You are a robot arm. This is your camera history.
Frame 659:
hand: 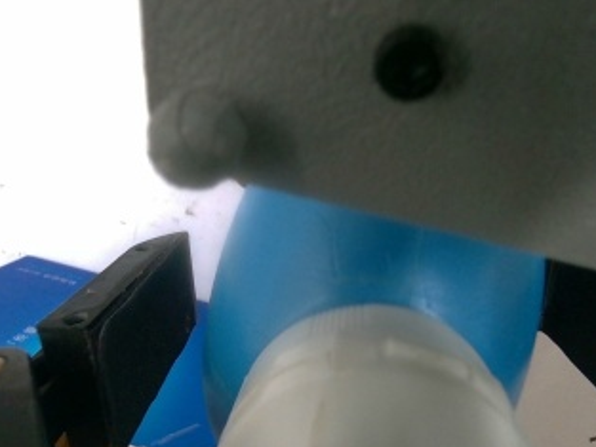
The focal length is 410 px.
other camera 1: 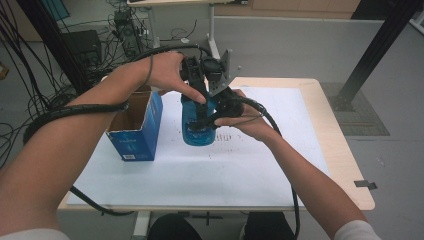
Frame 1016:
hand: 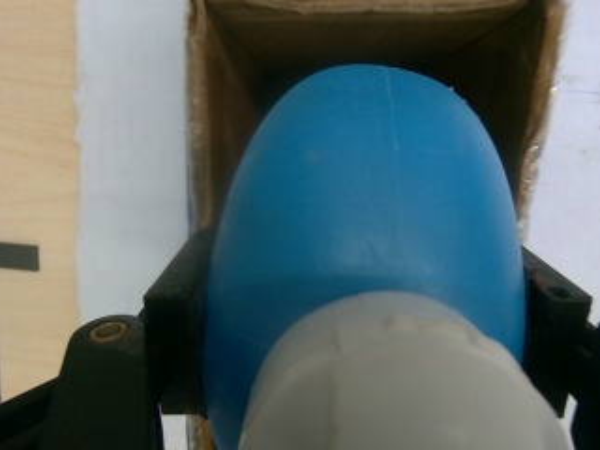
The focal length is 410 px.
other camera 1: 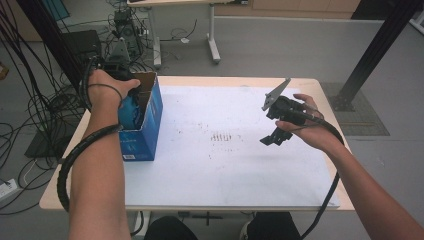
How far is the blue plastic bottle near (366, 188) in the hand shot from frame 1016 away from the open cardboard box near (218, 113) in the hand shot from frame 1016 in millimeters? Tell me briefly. That's roughly 77 mm.
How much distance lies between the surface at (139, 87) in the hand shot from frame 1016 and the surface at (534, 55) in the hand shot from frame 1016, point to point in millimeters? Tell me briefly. roughly 249 mm
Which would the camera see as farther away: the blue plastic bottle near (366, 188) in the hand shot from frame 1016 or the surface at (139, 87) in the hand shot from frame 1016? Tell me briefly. The surface at (139, 87) in the hand shot from frame 1016 is farther.
